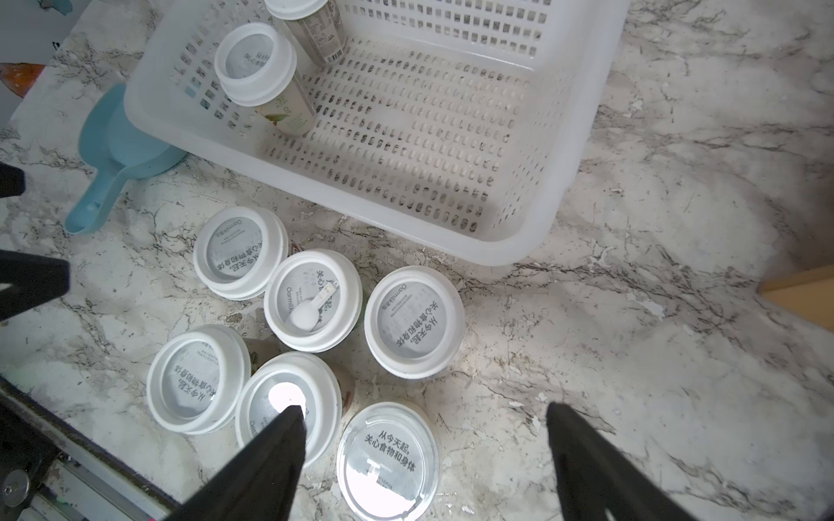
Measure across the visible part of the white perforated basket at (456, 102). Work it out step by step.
True size ≈ 32.2 cm
Edge pixels: (147, 132), (588, 132)
Apparent size = 588 − 147 = 441 px
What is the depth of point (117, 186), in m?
0.316
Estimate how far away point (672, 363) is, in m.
0.240
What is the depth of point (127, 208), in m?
0.340
